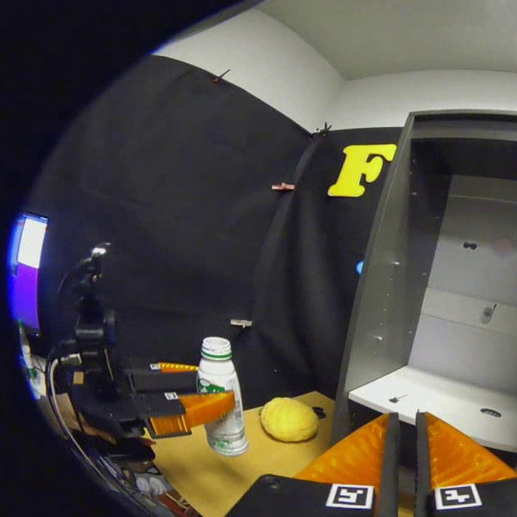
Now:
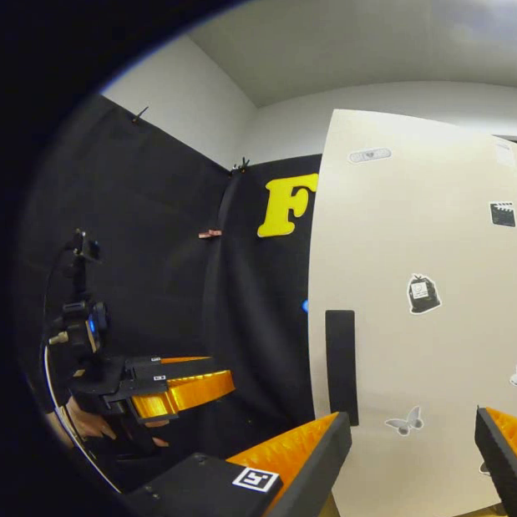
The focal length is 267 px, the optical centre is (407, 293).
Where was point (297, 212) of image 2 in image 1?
[369, 177]
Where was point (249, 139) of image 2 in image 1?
[334, 106]
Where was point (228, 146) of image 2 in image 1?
[313, 110]
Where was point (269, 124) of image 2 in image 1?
[356, 94]
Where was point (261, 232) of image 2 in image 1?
[331, 191]
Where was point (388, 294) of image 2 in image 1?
moved
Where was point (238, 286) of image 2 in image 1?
[299, 239]
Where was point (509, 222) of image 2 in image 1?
moved
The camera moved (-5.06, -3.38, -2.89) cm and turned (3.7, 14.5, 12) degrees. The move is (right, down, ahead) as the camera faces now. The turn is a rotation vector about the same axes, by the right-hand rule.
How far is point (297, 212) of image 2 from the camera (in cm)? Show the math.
Same point in image 1: (369, 177)
Lens distortion: too large to triangulate
Depth ≈ 94.7 cm
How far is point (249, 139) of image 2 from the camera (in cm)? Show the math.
Same point in image 1: (334, 106)
Lens distortion: too large to triangulate
Depth ≈ 118.6 cm
